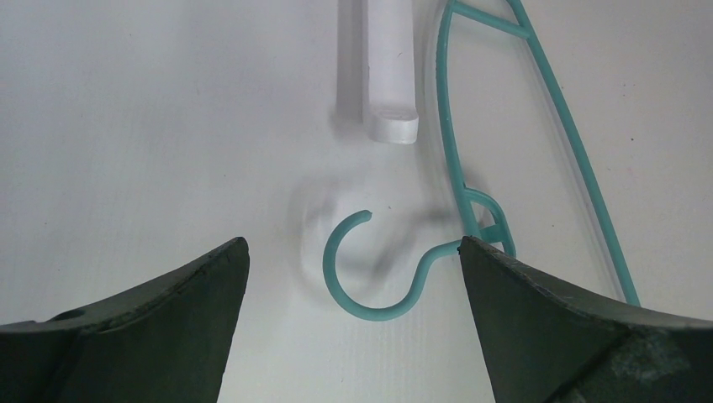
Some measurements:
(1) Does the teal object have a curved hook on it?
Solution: Yes, it does.
(2) How far back from the lens is the table @ (125, 125)? Give it in cm. Answer in JSON.
Solution: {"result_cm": 21.0}
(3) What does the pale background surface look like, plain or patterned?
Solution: It looks plain, with only a few tiny dark specks on it.
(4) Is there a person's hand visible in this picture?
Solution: No, there is no hand in view.
(5) If you measured straight from the table @ (125, 125) to point (197, 307) with a ruler, what would you get? Give it in cm. Answer in JSON.
Solution: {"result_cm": 16.0}
